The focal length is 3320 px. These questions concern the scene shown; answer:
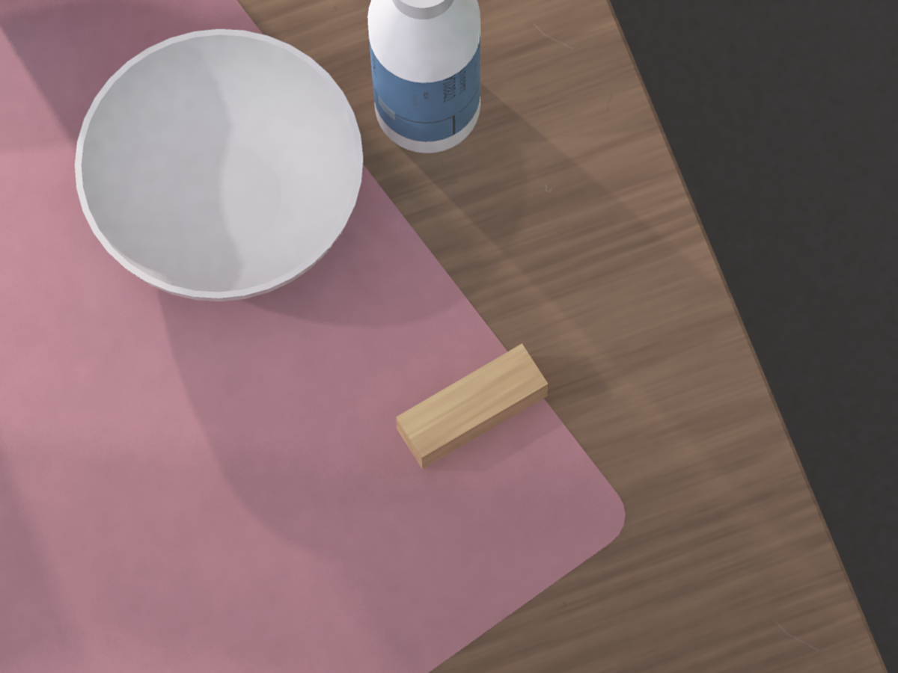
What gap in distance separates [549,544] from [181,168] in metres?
0.26

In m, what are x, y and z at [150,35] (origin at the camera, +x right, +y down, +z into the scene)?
(-0.147, -0.148, 1.633)

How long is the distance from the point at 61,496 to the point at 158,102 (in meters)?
0.20

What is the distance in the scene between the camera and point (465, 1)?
1.51 meters

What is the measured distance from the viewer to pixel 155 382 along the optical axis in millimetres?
1578

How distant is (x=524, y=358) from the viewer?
5.115 ft

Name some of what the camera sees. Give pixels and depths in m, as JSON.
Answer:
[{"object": "block", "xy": [471, 406], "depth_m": 1.552}]

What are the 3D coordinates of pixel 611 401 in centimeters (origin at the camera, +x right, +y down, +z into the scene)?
(7.7, 3.1, 157.4)

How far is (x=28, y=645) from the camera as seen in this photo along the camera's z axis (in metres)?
1.54

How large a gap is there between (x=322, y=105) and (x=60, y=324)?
0.16 meters

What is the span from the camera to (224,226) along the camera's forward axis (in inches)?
62.90

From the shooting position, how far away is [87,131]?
5.132 ft

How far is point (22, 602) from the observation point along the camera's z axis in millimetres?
1545

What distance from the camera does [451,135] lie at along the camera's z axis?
1.60 meters

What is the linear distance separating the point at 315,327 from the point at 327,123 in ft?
0.32
